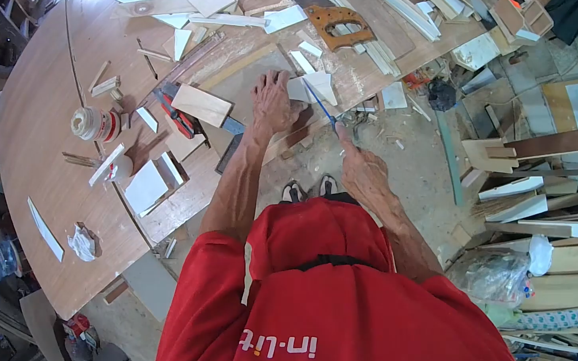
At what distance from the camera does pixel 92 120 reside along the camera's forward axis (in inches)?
16.25

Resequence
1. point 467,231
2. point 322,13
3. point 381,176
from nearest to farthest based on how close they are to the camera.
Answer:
point 381,176
point 322,13
point 467,231

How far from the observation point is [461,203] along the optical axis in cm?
133.6

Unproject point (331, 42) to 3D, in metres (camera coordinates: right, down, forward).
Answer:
(0.093, -0.318, 0.491)

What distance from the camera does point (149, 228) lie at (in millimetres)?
544

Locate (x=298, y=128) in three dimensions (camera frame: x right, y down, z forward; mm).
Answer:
(19, -113, 519)

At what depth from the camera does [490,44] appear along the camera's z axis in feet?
1.66

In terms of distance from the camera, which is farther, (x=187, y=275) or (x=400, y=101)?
(x=400, y=101)

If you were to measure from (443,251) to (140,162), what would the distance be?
5.673ft

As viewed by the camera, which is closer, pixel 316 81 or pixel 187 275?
pixel 187 275

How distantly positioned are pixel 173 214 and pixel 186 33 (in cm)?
44.9

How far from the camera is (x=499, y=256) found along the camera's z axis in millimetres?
1097

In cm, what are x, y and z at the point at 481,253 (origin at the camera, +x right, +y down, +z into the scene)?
(128.8, 50.4, 122.0)

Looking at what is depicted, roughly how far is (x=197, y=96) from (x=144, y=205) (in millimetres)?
277

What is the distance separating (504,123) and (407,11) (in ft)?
4.23

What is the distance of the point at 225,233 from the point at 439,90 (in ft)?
4.83

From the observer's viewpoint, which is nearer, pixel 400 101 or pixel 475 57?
pixel 475 57

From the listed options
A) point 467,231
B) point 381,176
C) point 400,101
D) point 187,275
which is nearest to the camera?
point 187,275

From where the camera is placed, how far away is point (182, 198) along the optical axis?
539mm

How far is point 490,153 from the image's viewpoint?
1.08 metres

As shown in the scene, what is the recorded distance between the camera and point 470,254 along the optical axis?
1.28 m

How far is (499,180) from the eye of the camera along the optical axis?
3.833 feet

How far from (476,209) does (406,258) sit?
4.919 ft
